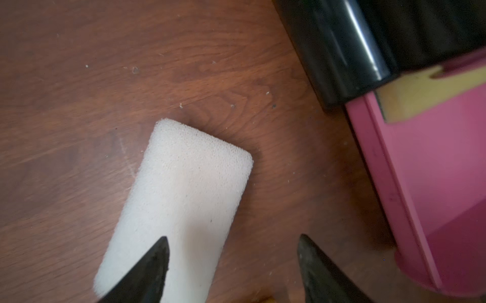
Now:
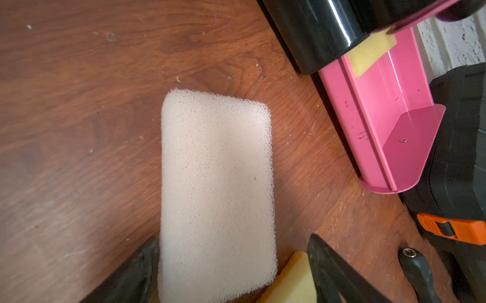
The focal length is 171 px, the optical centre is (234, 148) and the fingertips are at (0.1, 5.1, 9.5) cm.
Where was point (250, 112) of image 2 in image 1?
[230, 157]
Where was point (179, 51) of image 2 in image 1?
[187, 80]
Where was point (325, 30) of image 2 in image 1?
[346, 65]
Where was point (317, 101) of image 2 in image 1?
[345, 138]
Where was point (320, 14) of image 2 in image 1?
[343, 47]
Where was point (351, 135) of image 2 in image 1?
[381, 192]
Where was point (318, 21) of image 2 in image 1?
[340, 55]
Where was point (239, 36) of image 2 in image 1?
[252, 63]
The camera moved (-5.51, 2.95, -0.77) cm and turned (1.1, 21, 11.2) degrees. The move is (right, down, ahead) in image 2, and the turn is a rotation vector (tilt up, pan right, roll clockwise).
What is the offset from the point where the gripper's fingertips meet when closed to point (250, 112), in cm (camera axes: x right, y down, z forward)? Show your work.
Same point in image 1: (230, 157)
Lens distortion: small
Without the rotation = (230, 157) rotated by (-1.1, -21, -11.2) degrees = (167, 168)
Parallax in x = 167 − 250 = -83 px
Pixels from centre = 167 − 234 = -67 px
Depth = (focal length × move right − pixels from centre × move ahead) / parallax = (171 × (-5.51) − (-67) × (-0.77)) / (-83) = (-942.21 − 51.59) / (-83) = -993.8 / (-83) = 12.0 cm
Right of the camera = (x − centre x) × depth / focal length = (250 − 234) × 12.0 / 171 = 1.1 cm
Down from the camera = (y − centre y) × depth / focal length = (112 − 148) × 12.0 / 171 = -2.5 cm
From the fingertips = (right, down, depth) − fingertips = (1.1, -2.5, 12.0) − (0.1, 5.1, 9.5) = (1.0, -7.6, 2.5) cm
Would the fingertips close on that exact spot? no
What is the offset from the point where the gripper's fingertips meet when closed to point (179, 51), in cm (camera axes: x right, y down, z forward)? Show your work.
Same point in image 1: (187, 80)
Lens distortion: small
Without the rotation = (187, 80) rotated by (-1.1, -21, -11.2) degrees = (93, 89)
Parallax in x = 93 − 179 = -86 px
Pixels from centre = 93 − 234 = -141 px
Depth = (focal length × move right − pixels from centre × move ahead) / parallax = (171 × (-5.51) − (-141) × (-0.77)) / (-86) = (-942.21 − 108.57) / (-86) = -1050.78 / (-86) = 12.2 cm
Right of the camera ≈ -3.9 cm
Down from the camera ≈ -6.5 cm
From the fingertips = (right, down, depth) − fingertips = (-3.9, -6.5, 12.2) − (0.1, 5.1, 9.5) = (-4.0, -11.6, 2.7) cm
Would the fingertips close on that exact spot? no
